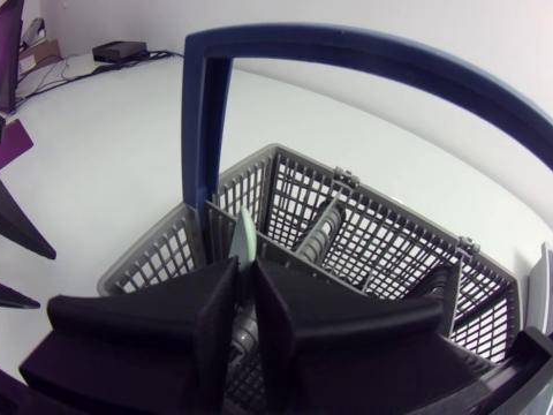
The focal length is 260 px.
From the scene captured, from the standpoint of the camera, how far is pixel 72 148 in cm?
34.0

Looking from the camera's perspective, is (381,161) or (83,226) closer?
(83,226)

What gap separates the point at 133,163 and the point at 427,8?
603 mm

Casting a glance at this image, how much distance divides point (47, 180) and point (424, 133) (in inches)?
28.65

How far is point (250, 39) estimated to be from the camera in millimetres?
62

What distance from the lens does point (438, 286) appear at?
0.148 m

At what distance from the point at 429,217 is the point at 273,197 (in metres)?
0.255

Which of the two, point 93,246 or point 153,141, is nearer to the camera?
point 93,246

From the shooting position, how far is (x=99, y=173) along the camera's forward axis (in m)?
0.307

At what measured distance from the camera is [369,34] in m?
0.048

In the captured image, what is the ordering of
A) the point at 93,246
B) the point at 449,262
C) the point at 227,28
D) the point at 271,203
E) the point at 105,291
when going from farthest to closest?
the point at 93,246 > the point at 271,203 > the point at 449,262 > the point at 105,291 > the point at 227,28

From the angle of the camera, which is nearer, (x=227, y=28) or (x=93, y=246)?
(x=227, y=28)

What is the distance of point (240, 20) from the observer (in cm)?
55.6

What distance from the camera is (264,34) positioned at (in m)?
0.059

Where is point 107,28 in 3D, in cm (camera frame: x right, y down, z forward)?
(-75.5, -82.5, 80.4)

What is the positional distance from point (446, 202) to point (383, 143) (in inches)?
6.36

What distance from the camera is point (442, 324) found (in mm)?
111

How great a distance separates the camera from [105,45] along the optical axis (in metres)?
0.703

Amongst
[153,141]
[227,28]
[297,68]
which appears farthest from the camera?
[297,68]

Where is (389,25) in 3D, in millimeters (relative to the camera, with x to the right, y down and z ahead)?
(244, -361, 404)

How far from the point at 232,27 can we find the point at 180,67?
72.6 centimetres

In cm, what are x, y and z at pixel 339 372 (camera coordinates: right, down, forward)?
(1.2, 2.9, 3.9)

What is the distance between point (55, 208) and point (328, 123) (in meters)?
0.471
